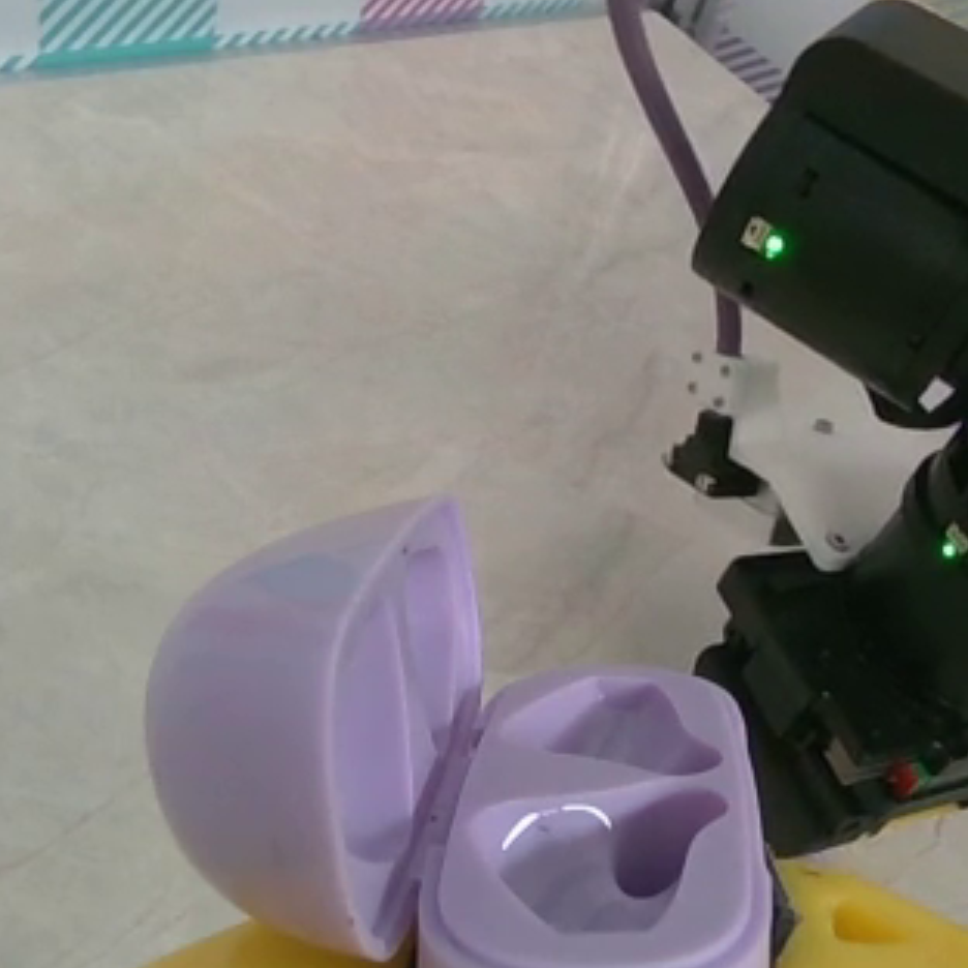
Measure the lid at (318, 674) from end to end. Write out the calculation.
True size ≈ 2.6 cm
Endpoints: (257, 920), (358, 517)
Apparent size = sqrt((358 - 257)^2 + (920 - 517)^2) = 415 px
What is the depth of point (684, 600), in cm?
43.1
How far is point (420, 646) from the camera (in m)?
0.083
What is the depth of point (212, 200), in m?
0.500
